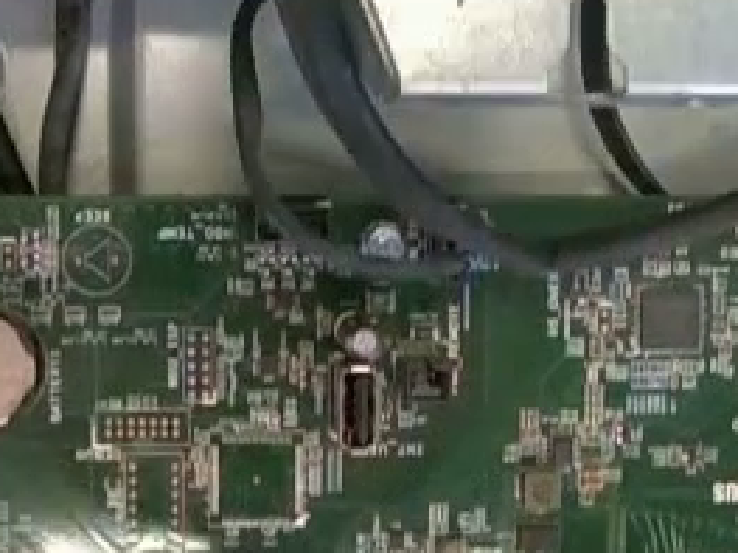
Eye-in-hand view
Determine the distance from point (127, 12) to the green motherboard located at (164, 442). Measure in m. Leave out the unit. 0.080
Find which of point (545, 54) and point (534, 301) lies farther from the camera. point (534, 301)
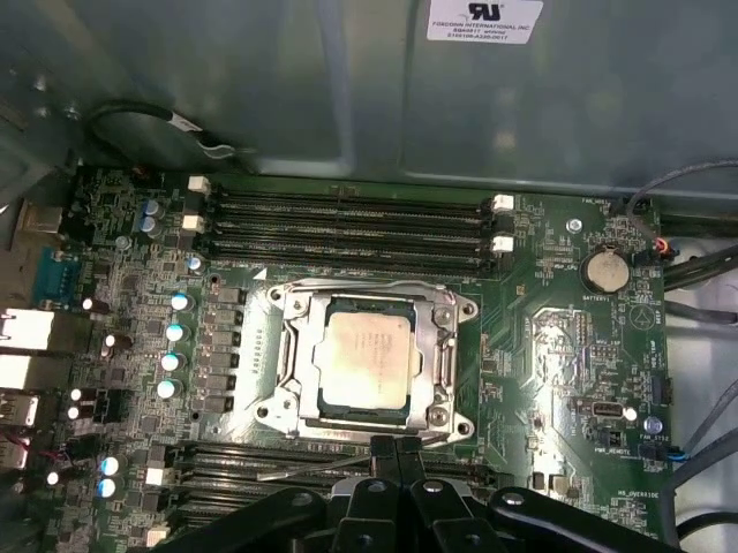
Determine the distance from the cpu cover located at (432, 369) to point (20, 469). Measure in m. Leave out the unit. 0.188
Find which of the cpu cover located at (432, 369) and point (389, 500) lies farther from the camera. cpu cover located at (432, 369)
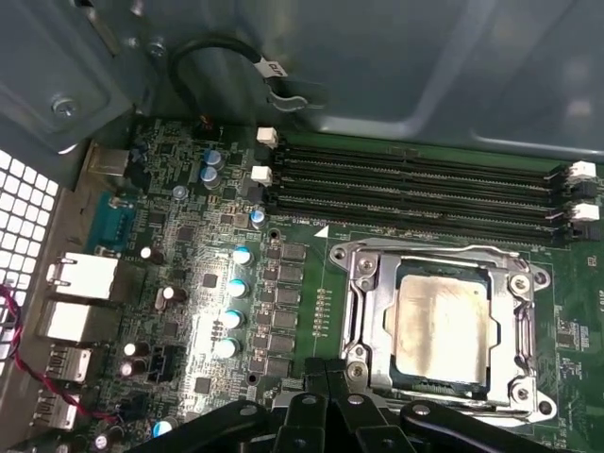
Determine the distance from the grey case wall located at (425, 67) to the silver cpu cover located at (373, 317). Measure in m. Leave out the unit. 0.105
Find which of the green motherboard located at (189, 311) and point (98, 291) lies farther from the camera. green motherboard located at (189, 311)
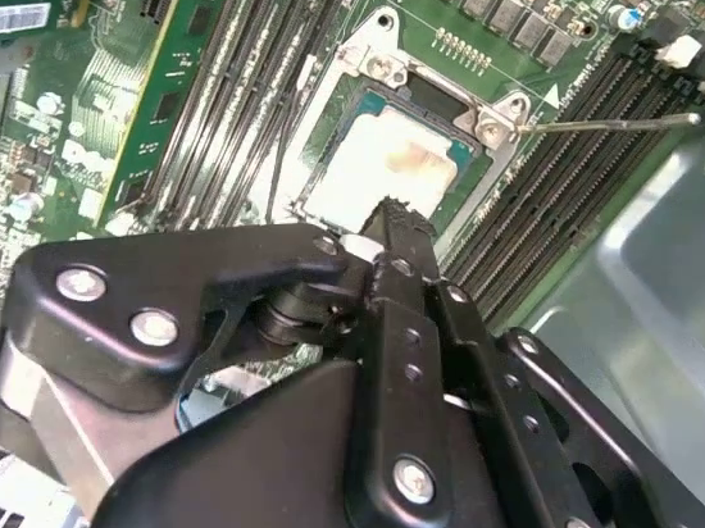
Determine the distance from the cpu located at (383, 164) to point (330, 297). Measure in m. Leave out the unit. 0.091
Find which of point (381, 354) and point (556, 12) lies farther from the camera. point (556, 12)
